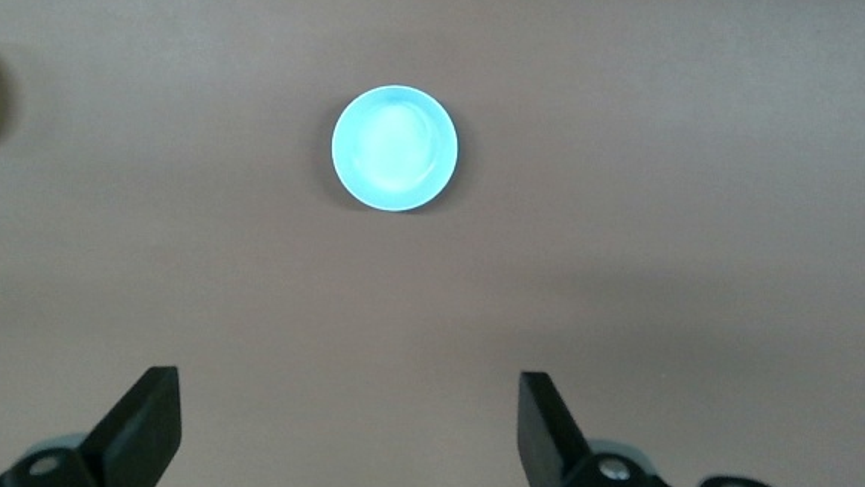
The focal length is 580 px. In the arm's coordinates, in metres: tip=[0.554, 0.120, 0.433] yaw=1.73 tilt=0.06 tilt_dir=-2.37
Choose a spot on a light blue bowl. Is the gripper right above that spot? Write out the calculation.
Light blue bowl: pixel (393, 136)
Where the gripper would land: (392, 205)
Error right in the image ≈ 0.001 m
Error up in the image ≈ 0.068 m
Image right, in the arm's axes = (cos(yaw), sin(yaw)) = (cos(1.73), sin(1.73)) = (-0.159, 0.987)
Image up, in the arm's axes = (-sin(yaw), cos(yaw)) = (-0.987, -0.159)
Move = error right × image right + error up × image up = 0.001 × (-0.159, 0.987) + 0.068 × (-0.987, -0.159) = (-0.067, -0.010) m
Goal = tip + move = (0.554, 0.120) + (-0.067, -0.010) = (0.487, 0.110) m
Length of the move = √((-0.067)² + (-0.010)²) = 0.068 m
Lined up (within 0.02 m)? 0.068 ≥ 0.02, so no
